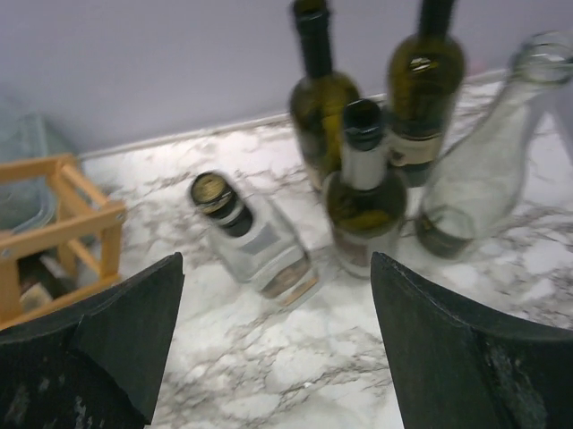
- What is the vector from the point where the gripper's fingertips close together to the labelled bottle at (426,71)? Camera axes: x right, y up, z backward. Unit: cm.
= (12.9, 15.1, -16.3)
